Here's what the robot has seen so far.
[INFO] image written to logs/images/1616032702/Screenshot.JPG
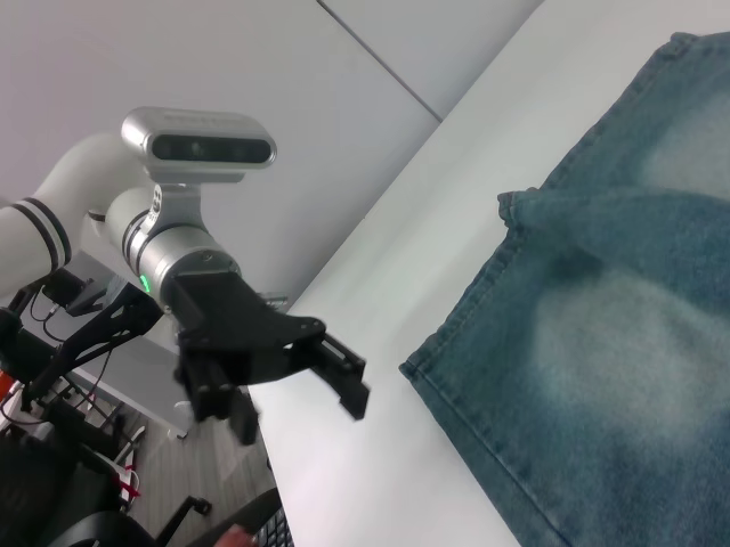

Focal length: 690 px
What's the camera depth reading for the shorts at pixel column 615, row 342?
The shorts at pixel column 615, row 342 sits about 38.6 centimeters away.
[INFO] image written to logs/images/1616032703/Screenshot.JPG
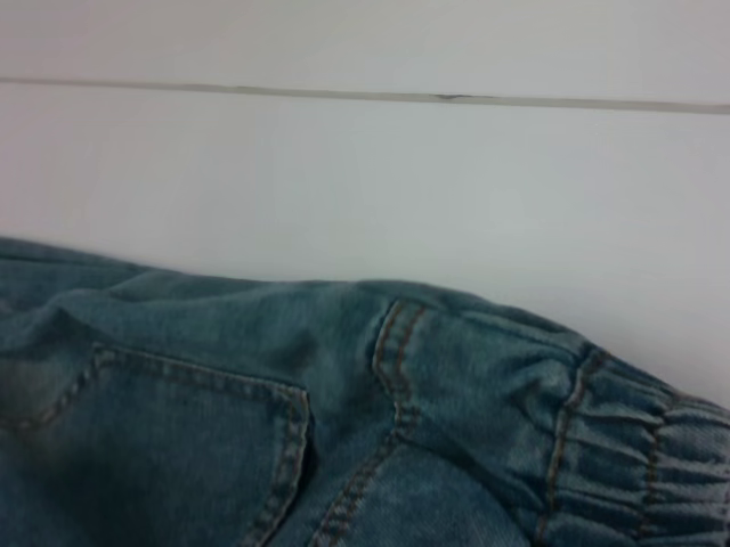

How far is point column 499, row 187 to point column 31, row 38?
My estimate is 31.9 centimeters.
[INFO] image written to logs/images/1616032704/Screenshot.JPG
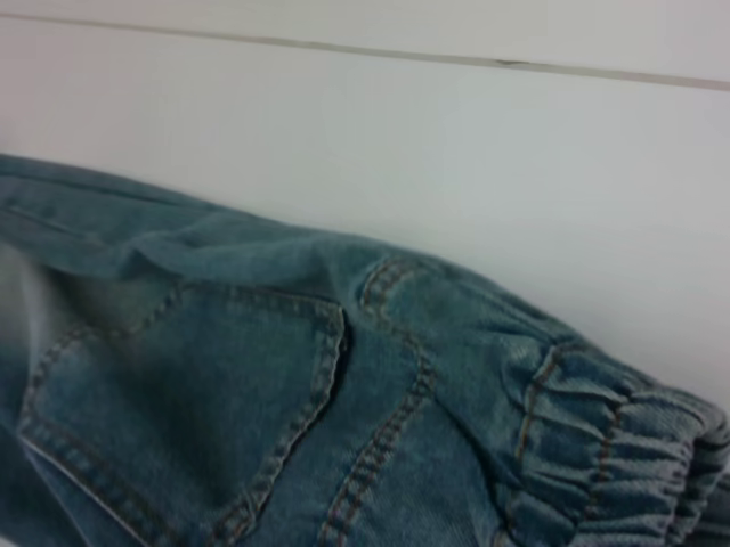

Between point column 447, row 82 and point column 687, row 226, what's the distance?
The distance is about 13.5 centimeters.
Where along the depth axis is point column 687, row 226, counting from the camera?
27.6 centimeters.
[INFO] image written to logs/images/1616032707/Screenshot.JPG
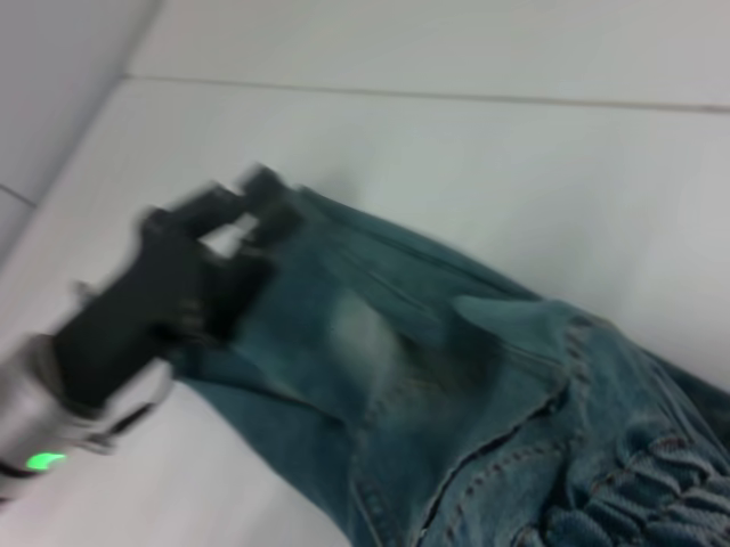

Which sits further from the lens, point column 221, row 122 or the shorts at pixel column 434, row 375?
Point column 221, row 122 is deeper.
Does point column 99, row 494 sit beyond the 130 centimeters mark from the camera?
nope
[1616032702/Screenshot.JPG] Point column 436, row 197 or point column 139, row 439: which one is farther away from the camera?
Point column 139, row 439 sits farther back.
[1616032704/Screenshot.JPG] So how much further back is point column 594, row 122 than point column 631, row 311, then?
Point column 594, row 122 is farther by 4.2 centimeters.
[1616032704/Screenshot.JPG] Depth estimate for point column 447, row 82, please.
It's roughly 34.5 centimeters from the lens.
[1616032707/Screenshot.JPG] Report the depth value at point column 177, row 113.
Estimated at 75.8 centimeters.
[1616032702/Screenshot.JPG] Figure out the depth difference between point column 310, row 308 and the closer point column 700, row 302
That's about 46.5 centimeters.
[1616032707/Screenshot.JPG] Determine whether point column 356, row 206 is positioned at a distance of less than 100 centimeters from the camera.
yep
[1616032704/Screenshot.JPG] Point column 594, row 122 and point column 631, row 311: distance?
They're about 9.2 centimeters apart.
